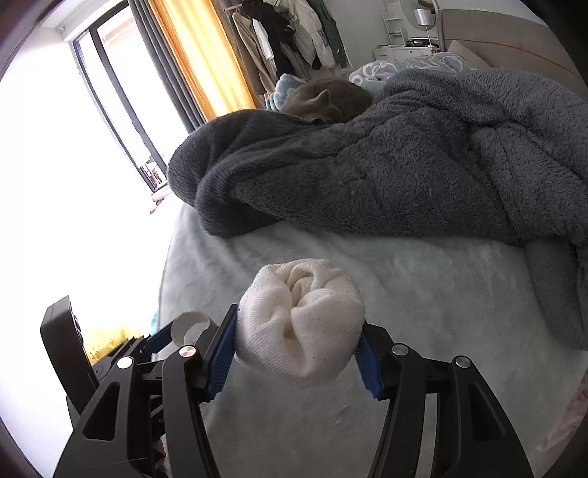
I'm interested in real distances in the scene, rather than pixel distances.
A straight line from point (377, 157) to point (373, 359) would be 25.6 centimetres long.
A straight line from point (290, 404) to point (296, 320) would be 12.8 centimetres long.
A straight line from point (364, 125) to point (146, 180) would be 239.8 centimetres long.
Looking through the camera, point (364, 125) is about 29.6 centimetres away.
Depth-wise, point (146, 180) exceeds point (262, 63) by 72.5 centimetres.
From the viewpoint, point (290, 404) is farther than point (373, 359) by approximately 8.6 centimetres.
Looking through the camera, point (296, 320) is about 8.8 centimetres away.
